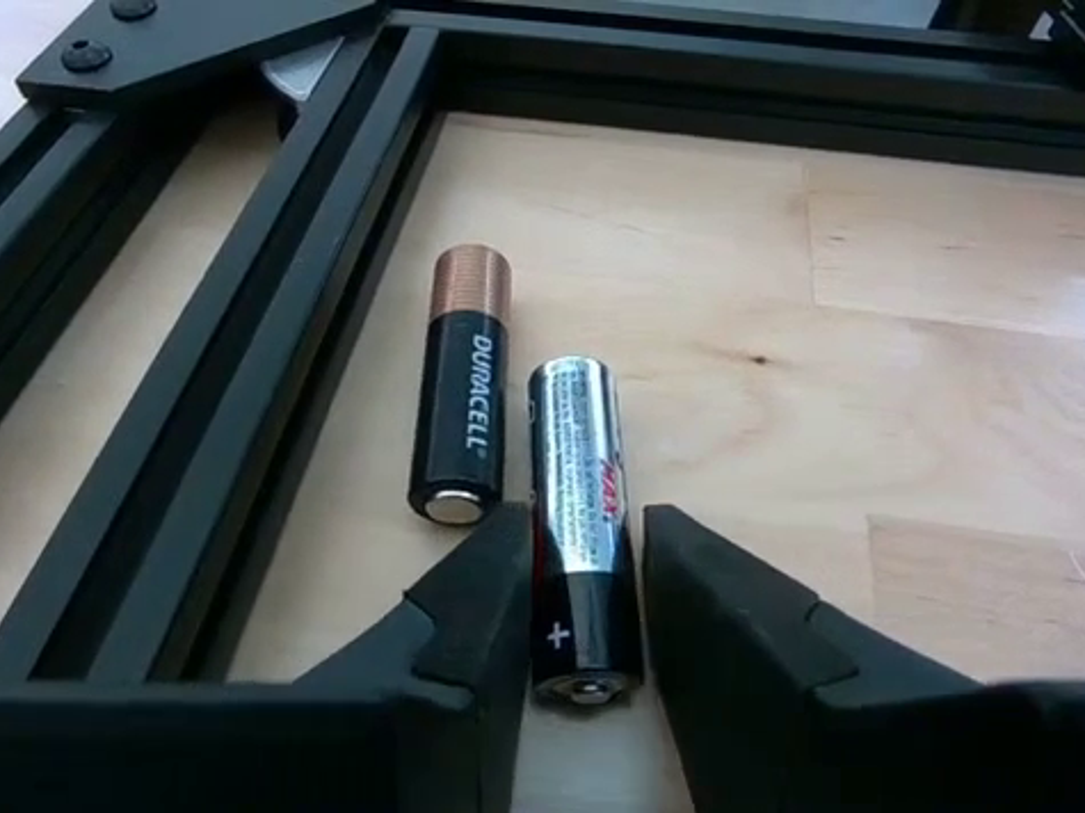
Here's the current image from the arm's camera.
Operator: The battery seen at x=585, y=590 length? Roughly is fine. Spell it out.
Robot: five centimetres
